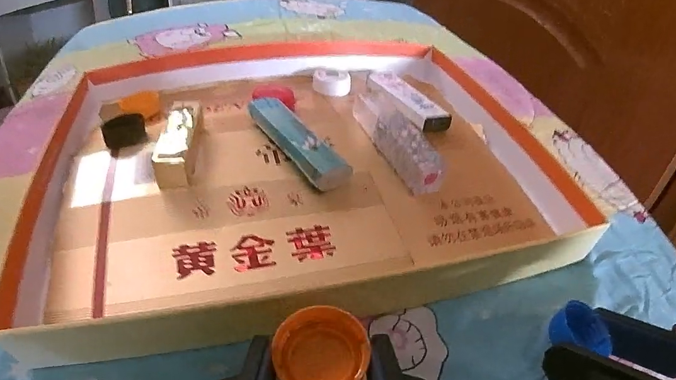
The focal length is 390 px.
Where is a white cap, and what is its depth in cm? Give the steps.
Location: (331, 81)
Endpoints: (312, 81), (351, 85)
Apparent size = √((351 − 312)² + (85 − 81)²) = 39 px
True size ≈ 3.0 cm
Depth = focal length × true size ÷ apparent size = 390 × 3.0 ÷ 39 = 30.0 cm
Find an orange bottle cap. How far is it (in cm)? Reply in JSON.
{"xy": [320, 352], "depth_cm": 11.5}
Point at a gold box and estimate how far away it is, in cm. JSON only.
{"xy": [179, 145], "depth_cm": 19.2}
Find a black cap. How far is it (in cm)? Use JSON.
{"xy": [125, 131], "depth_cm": 21.3}
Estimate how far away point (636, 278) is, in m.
0.19
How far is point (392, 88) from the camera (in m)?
0.28
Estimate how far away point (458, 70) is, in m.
0.28
